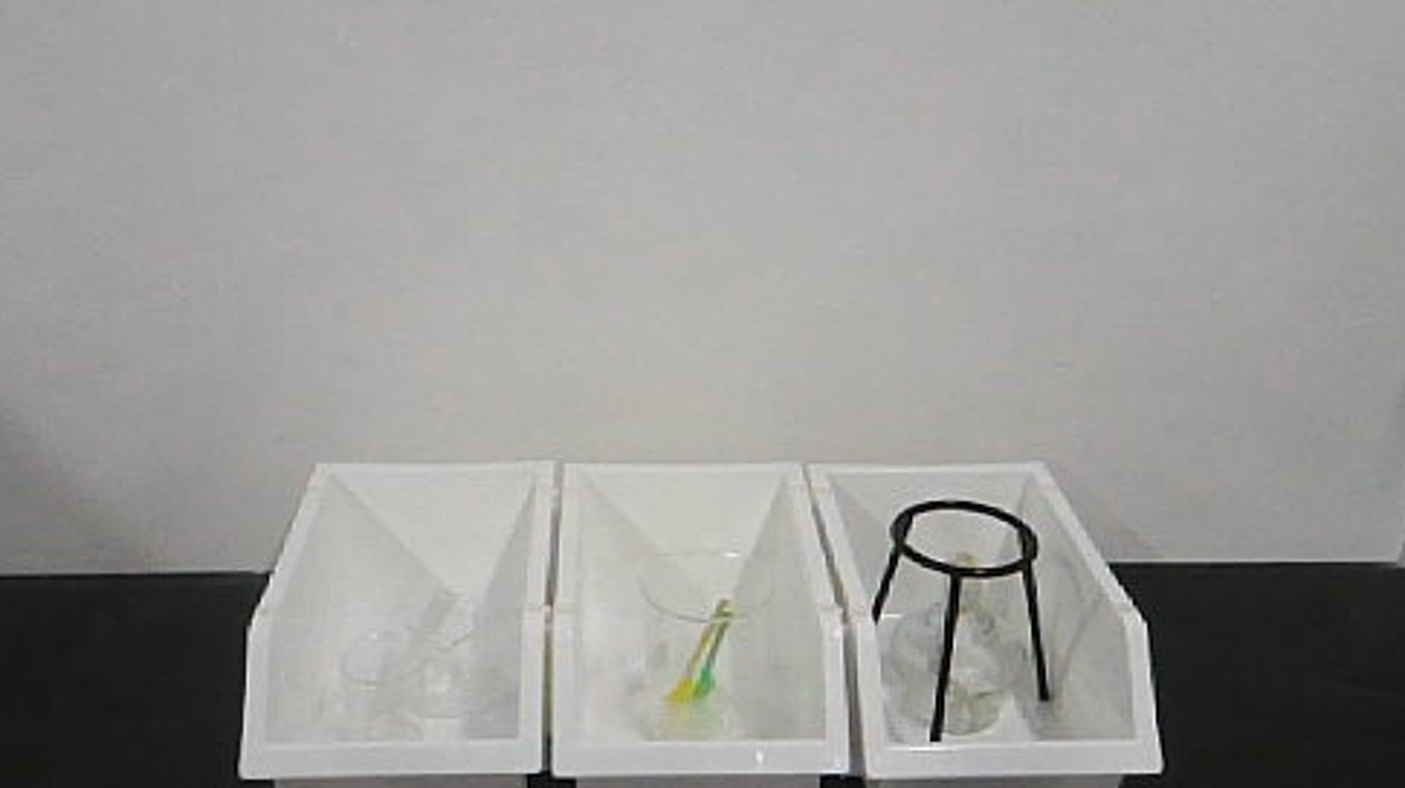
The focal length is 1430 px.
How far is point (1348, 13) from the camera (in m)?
0.88
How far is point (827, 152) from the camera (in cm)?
90.0
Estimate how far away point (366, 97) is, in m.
0.88
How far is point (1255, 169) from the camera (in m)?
0.92
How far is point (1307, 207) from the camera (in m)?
0.93
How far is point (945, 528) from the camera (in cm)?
92.2
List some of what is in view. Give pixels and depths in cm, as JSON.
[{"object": "beaker in middle bin", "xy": [690, 624], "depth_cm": 93.7}, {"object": "glass flask in right bin", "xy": [986, 688], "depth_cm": 85.0}, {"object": "glassware in left bin", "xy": [392, 682], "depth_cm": 87.6}, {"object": "black wire tripod stand", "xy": [934, 505], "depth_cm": 91.5}]
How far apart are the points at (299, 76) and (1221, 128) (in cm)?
57.9
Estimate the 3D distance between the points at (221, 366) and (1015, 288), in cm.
52.8
